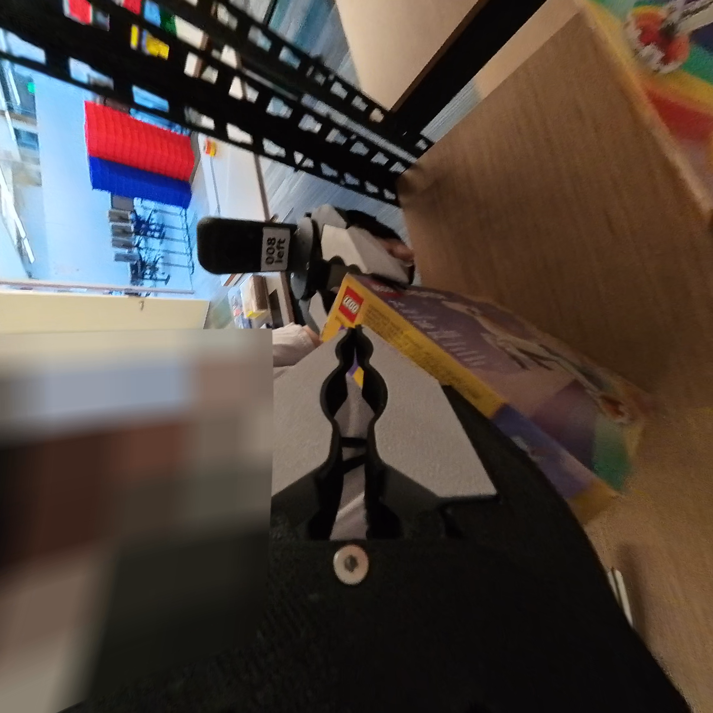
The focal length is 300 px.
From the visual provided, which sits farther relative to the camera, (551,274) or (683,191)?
(551,274)

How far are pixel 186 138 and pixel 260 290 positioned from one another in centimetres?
497.1

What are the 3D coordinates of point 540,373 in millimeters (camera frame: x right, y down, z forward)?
(90, 8, 146)

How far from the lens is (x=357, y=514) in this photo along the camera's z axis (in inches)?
15.01

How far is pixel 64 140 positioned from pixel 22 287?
2322 mm

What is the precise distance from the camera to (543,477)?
0.069 m

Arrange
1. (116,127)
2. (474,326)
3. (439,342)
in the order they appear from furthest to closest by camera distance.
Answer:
(116,127) → (474,326) → (439,342)

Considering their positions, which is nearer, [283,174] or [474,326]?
[474,326]

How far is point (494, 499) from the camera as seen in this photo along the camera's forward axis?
64mm

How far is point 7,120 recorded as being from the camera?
4108 mm

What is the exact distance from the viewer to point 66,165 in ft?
14.686

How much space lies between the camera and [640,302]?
0.214 m

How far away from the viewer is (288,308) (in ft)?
5.058

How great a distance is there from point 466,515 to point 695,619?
0.975 ft

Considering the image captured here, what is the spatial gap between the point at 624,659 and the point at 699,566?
27.1cm

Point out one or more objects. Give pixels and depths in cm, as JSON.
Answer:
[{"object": "box", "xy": [416, 339], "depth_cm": 13.1}]

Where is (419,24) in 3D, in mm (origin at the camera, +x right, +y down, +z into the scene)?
(68, -362, 326)

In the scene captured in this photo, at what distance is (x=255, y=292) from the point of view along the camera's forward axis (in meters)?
1.653
